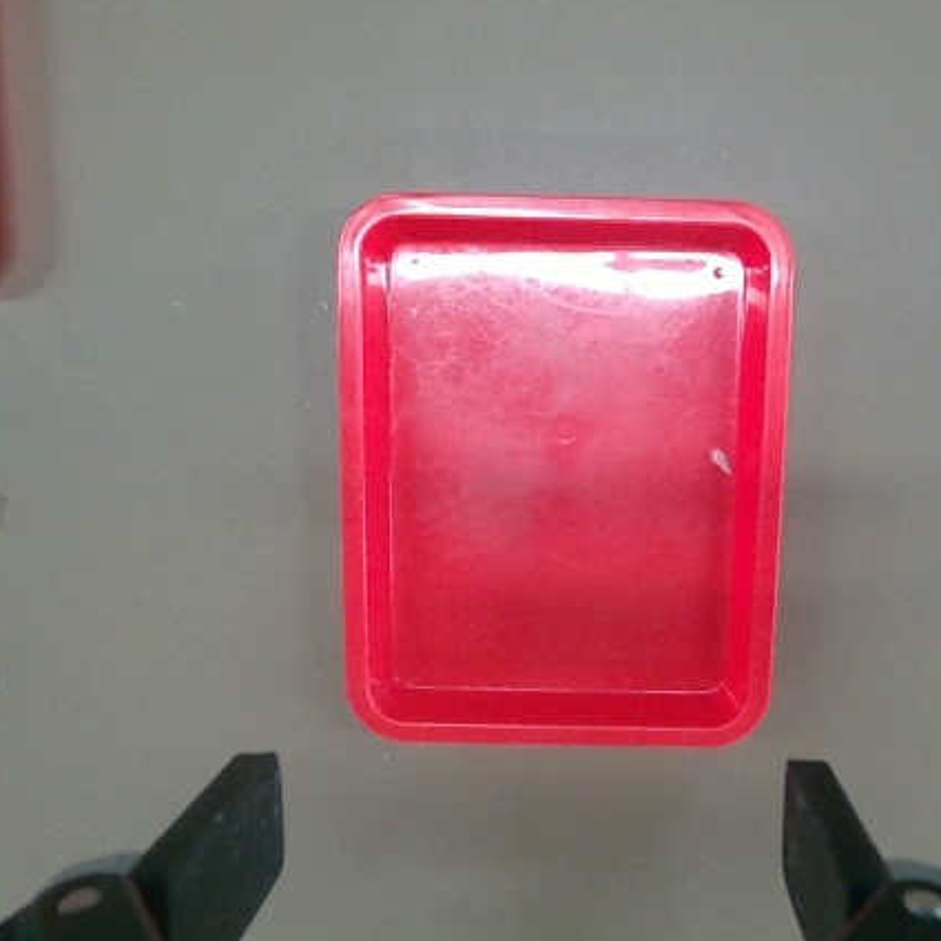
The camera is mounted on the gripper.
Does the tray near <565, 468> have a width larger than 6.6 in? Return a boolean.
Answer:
true
